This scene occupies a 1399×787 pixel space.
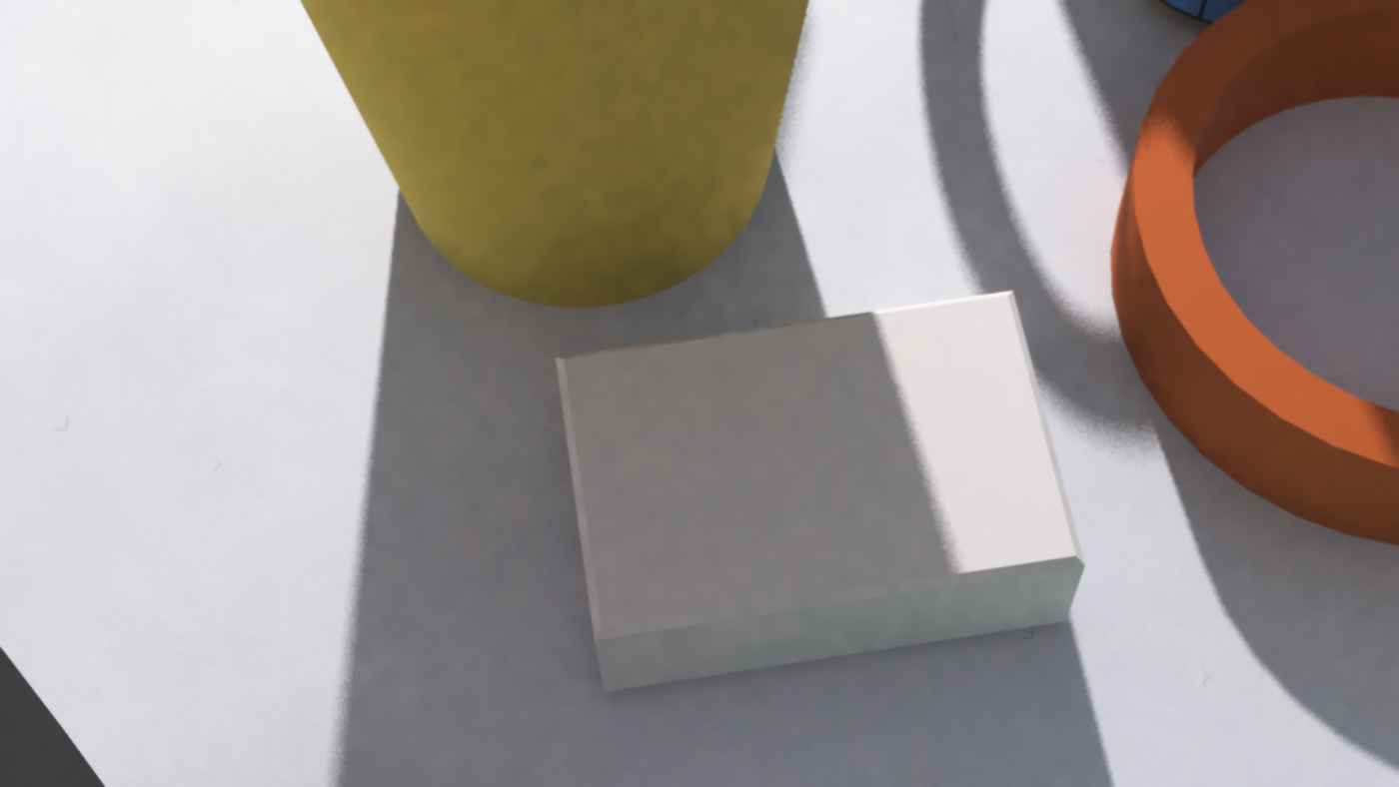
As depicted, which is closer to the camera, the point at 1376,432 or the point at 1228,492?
the point at 1376,432

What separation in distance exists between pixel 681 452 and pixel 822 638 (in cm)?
3.4

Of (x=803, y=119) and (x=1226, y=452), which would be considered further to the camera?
(x=803, y=119)

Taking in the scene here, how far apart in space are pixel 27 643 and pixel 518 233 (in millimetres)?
97

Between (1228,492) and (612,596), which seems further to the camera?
(1228,492)

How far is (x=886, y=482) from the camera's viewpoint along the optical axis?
0.297 meters

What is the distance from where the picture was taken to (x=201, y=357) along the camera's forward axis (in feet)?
1.104

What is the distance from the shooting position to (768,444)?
0.300m

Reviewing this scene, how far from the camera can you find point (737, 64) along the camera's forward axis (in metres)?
0.285

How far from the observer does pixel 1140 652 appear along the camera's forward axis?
1.011ft

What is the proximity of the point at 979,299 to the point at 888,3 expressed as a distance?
0.079 metres

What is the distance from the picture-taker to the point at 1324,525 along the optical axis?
0.317m

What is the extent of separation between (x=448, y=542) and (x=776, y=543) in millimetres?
57

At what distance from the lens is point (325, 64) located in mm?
364

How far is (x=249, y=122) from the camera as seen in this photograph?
14.11 inches

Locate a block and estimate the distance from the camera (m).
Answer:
(815, 490), 0.296 m

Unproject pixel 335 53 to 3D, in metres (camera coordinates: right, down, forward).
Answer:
(-0.051, -0.048, 0.290)

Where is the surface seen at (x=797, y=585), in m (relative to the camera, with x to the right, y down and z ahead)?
(0.014, 0.027, 0.289)
